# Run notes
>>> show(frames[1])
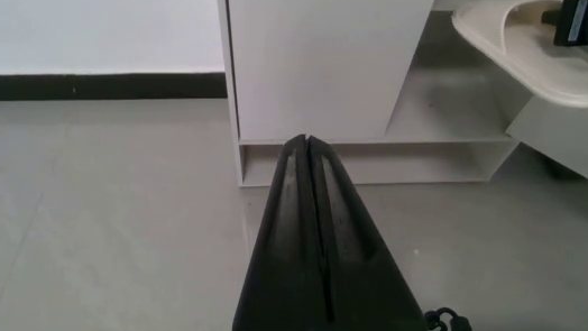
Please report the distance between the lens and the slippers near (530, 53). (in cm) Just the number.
36.1
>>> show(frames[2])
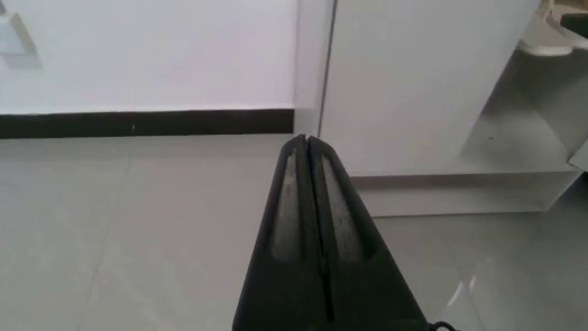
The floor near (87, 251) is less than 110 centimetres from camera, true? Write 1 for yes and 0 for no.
1
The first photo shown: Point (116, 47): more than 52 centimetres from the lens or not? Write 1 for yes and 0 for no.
1
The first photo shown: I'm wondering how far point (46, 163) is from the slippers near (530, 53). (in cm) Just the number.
76.9
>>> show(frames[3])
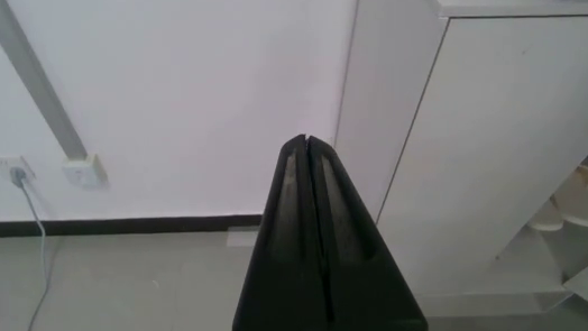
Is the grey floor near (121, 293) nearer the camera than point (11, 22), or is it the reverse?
point (11, 22)
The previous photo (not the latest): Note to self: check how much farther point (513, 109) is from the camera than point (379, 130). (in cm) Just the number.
18.8
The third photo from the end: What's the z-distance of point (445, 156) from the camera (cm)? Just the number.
71.2
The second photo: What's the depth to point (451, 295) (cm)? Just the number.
61.3
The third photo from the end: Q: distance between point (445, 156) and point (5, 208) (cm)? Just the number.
80.7
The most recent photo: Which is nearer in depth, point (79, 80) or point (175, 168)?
point (79, 80)
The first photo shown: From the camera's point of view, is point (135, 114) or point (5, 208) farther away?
point (135, 114)
